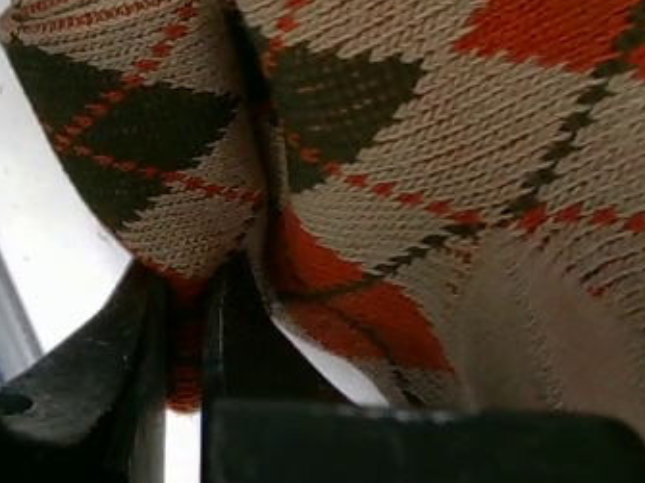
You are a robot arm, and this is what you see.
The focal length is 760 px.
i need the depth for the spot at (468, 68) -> 82 millimetres
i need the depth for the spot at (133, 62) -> 102 millimetres
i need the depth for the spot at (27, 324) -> 315 millimetres
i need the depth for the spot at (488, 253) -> 93 millimetres
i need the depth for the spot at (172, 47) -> 101 millimetres
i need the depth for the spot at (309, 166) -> 98 millimetres
